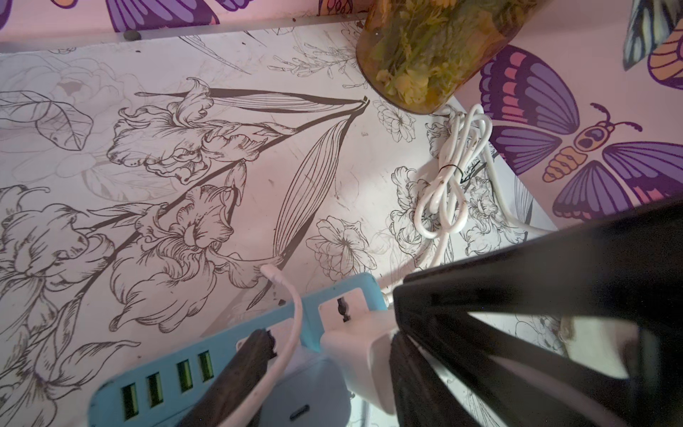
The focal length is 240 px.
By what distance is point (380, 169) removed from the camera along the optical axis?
0.257 meters

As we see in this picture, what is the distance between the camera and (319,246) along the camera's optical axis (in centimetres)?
20.0

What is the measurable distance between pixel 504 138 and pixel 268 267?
1.313 ft

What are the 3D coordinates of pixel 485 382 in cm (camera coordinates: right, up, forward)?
(4.5, -4.7, 7.0)

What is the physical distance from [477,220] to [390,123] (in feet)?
0.490

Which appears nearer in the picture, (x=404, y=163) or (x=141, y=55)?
(x=141, y=55)

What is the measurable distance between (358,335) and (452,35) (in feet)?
0.888

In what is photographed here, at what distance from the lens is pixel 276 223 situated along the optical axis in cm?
19.4

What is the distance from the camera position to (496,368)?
0.071 meters

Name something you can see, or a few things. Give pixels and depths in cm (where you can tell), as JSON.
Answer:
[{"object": "glass vase", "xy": [424, 55]}, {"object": "laptop charger", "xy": [355, 344], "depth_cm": 10.7}]

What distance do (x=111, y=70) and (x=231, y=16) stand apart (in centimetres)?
14.8

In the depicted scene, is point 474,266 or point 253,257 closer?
point 474,266

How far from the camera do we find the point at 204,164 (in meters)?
0.190

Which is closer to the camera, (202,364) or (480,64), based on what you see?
(202,364)

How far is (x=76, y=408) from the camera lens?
4.78 inches

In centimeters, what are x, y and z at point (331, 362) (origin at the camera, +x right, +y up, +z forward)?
(0.0, -6.3, 10.6)

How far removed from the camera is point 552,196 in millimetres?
355

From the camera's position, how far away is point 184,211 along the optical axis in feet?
0.567
